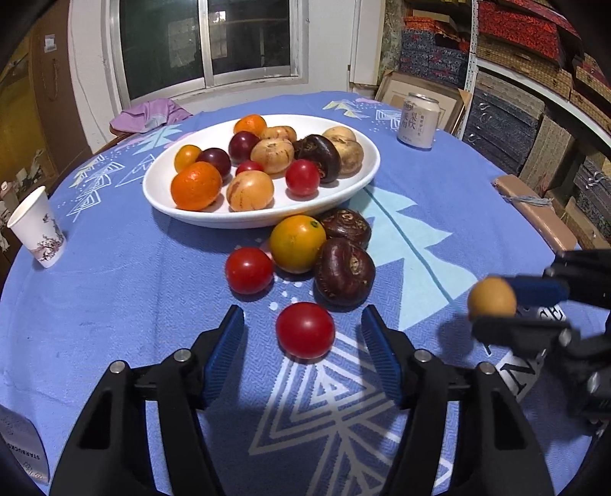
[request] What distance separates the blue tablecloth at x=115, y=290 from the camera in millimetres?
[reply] 147 millimeters
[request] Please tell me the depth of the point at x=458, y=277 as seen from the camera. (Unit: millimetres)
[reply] 156 millimeters
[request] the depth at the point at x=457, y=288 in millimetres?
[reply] 149 millimeters
